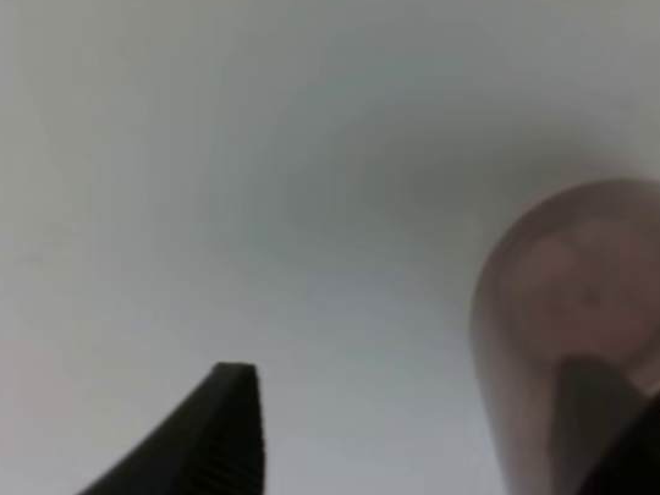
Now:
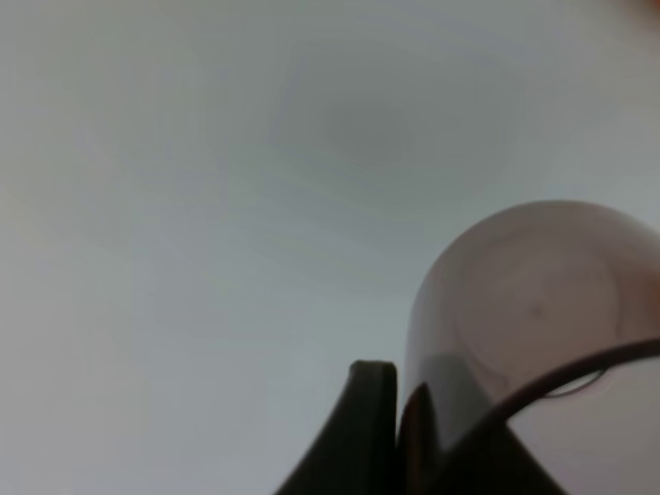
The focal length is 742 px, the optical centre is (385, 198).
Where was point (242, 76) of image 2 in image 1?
[235, 30]
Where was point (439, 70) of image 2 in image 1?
[508, 25]
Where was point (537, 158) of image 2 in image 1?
[642, 152]
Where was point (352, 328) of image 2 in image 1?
[380, 384]
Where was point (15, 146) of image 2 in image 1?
out of view
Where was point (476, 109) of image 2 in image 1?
[558, 82]
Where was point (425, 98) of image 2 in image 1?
[488, 65]
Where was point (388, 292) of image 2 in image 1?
[429, 336]
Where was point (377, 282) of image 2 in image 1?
[414, 322]
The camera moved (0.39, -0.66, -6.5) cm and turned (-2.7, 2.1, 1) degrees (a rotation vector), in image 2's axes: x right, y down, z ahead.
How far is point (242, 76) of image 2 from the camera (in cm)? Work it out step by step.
Match in image 1: (235, 30)
Lens distortion: small
With the camera's turn undone = (235, 30) rotated by (2.7, -2.1, -1) degrees = (201, -6)
Parallax in y = -6 − 76 = -82 px
Pixels from centre = -6 − 198 = -204 px
Depth = (focal length × move down − pixels from centre × move ahead) ÷ parallax = (742 × (-0.66) − (-204) × (-6.5)) ÷ (-82) = (-489.72 − 1326) ÷ (-82) = -1815.72 ÷ (-82) = 22.1 cm
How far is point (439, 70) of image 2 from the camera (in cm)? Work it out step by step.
Match in image 1: (508, 25)
Lens distortion: small
With the camera's turn undone = (508, 25) rotated by (2.7, -2.1, -1) degrees = (478, -13)
Parallax in y = -13 − 70 = -83 px
Pixels from centre = -13 − 198 = -211 px
Depth = (focal length × move down − pixels from centre × move ahead) ÷ parallax = (742 × (-0.66) − (-211) × (-6.5)) ÷ (-83) = (-489.72 − 1371.5) ÷ (-83) = -1861.22 ÷ (-83) = 22.4 cm
